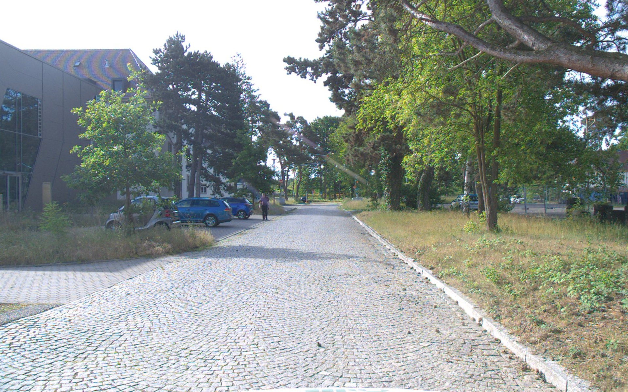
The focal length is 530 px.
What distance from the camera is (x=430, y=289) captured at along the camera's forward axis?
8.81 metres

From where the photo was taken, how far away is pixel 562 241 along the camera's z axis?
1300 centimetres

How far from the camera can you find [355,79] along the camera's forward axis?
13339 millimetres

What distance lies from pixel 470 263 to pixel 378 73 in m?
5.85

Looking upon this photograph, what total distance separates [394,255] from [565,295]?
25.8 ft

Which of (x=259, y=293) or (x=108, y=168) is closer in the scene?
(x=259, y=293)

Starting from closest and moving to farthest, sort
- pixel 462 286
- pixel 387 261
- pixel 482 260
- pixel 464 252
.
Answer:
pixel 462 286 → pixel 482 260 → pixel 464 252 → pixel 387 261

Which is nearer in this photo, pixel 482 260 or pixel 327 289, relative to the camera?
pixel 327 289

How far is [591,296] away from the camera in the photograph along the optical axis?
247 inches

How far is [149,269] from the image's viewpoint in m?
11.7

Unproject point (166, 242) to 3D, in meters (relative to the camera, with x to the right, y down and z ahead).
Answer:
(-4.43, 1.39, 15.30)

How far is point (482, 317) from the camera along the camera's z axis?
21.9ft

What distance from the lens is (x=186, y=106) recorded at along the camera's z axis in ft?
173

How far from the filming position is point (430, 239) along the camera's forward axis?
46.7 feet

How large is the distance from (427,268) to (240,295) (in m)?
4.32

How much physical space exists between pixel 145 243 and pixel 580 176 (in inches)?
593

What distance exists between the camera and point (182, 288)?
29.0 feet

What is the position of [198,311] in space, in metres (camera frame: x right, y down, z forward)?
(-1.62, 1.52, 7.10)

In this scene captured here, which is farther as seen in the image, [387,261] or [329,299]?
[387,261]

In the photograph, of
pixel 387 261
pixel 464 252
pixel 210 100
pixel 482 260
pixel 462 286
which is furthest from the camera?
pixel 210 100

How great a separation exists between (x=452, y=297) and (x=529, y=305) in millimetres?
1637

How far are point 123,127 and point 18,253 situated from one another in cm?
721

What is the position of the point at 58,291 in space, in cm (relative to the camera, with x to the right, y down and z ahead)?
(-438, 158, 889)
